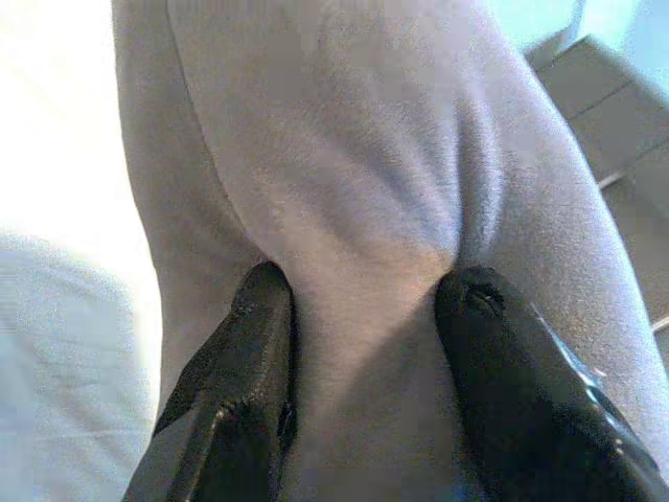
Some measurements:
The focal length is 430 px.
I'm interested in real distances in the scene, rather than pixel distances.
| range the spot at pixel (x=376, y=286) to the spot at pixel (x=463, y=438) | 3.2 centimetres |
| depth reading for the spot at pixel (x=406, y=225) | 8.6 centimetres |
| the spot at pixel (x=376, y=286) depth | 8.5 centimetres |
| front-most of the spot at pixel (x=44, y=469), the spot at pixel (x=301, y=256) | The spot at pixel (x=301, y=256) |
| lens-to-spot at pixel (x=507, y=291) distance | 8.1 centimetres |
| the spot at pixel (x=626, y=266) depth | 9.4 centimetres |
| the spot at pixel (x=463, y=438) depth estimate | 7.8 centimetres |
